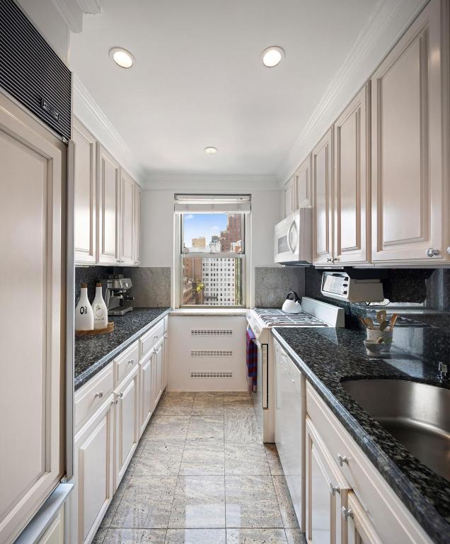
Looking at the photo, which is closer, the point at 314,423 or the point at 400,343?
the point at 314,423

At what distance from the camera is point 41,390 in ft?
2.93

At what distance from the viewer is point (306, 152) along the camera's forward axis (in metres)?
2.36

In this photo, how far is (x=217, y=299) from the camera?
372 cm

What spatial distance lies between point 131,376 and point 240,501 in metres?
0.97

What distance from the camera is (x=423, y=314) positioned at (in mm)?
1416

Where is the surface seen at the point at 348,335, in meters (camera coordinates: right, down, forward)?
(0.82, 0.42, 1.96)

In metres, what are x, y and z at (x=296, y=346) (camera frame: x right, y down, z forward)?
(0.41, 0.43, 1.68)

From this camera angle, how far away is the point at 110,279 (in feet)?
9.28

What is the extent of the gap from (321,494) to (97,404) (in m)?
1.02

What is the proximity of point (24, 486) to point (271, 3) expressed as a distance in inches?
74.5

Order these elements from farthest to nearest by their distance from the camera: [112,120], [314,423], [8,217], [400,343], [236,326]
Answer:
[236,326] → [112,120] → [400,343] → [314,423] → [8,217]

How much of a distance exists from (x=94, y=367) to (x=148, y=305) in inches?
85.1

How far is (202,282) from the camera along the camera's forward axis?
12.2ft

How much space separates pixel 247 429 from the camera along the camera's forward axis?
2.46 meters

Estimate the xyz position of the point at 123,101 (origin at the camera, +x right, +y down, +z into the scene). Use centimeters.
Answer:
(-66, -110, 190)

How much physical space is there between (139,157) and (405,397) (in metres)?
2.82

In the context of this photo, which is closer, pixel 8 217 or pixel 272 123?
pixel 8 217

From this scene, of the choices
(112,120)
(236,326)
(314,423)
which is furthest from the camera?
(236,326)

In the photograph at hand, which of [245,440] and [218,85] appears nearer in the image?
[218,85]

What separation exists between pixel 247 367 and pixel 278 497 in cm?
140

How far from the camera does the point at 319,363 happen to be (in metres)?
1.37

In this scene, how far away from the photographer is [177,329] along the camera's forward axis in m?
3.26
